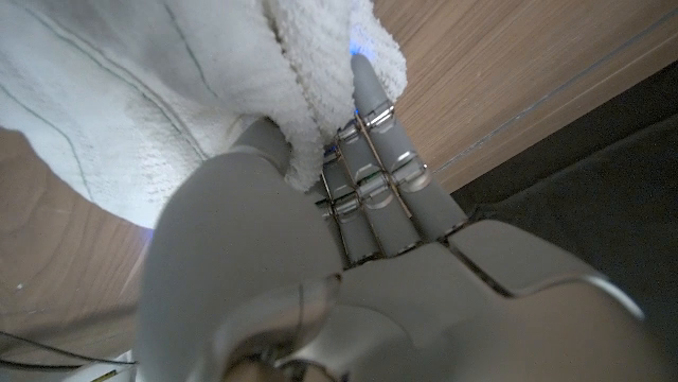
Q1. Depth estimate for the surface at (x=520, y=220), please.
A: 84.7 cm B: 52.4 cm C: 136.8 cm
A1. B

